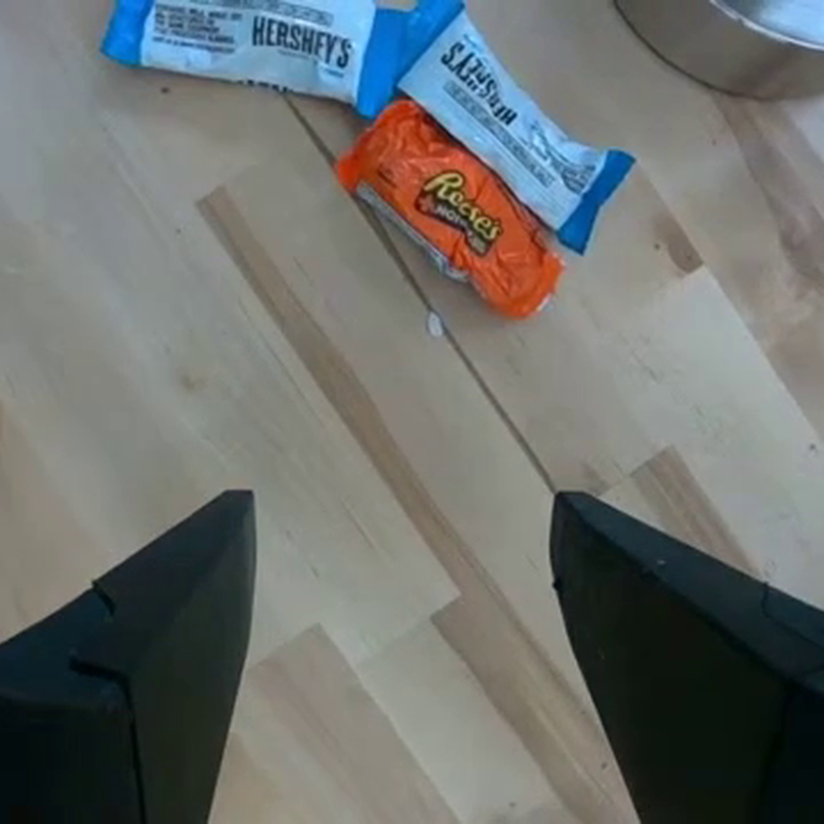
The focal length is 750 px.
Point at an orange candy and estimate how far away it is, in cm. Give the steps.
Position in the image: (406, 170)
Opposite edges: (366, 134), (550, 296)
Span in pixels = sqrt((550 - 366)^2 + (296 - 134)^2) = 245 px
Actual span: about 7.7 cm
Depth = focal length * actual span / span in pixels = 750 * 7.7 / 245 = 23.6 cm
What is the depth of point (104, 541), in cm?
23.9
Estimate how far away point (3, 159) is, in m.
0.237
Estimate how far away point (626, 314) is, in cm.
24.9
